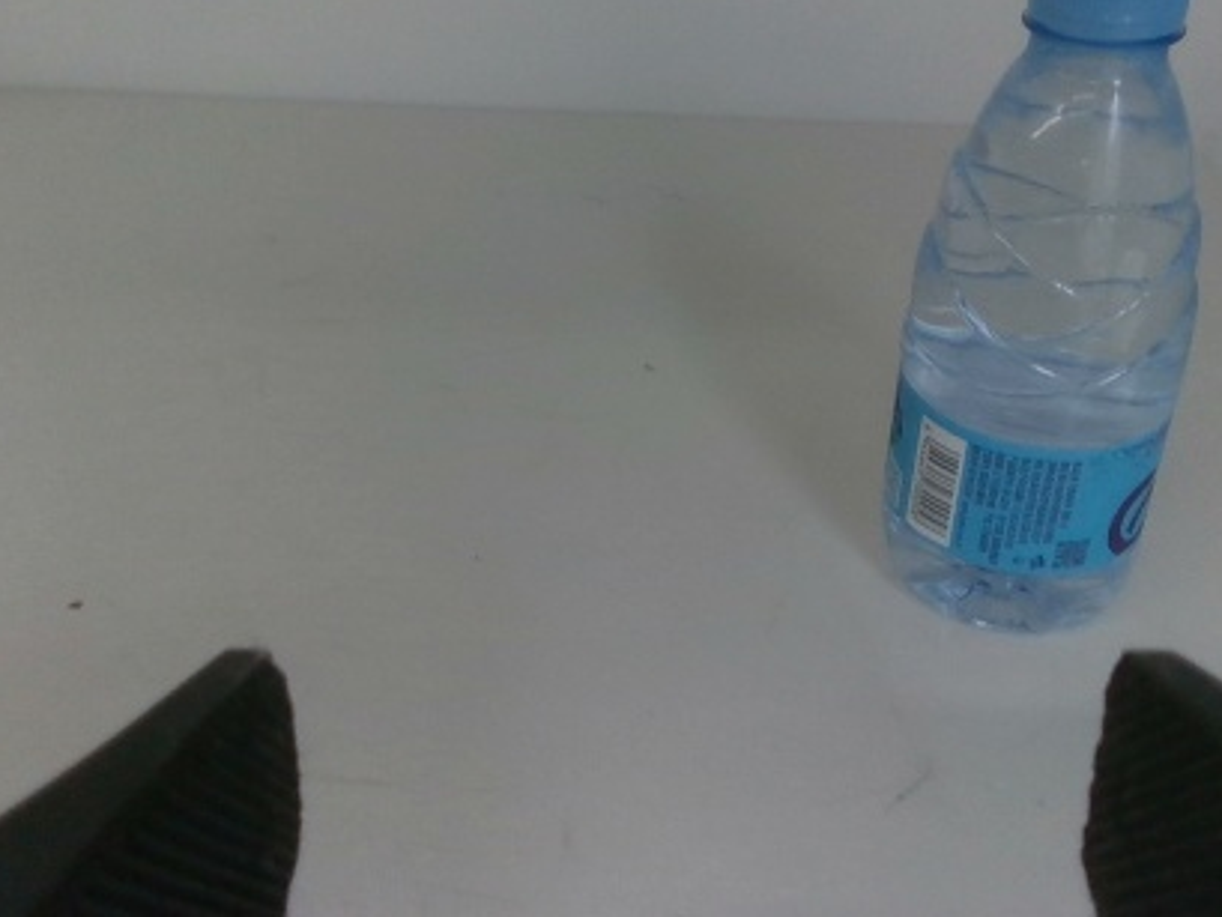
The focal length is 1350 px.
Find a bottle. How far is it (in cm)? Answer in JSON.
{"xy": [1053, 291], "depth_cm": 29.4}
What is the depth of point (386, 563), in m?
0.365
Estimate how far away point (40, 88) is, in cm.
64.3
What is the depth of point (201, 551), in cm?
36.8
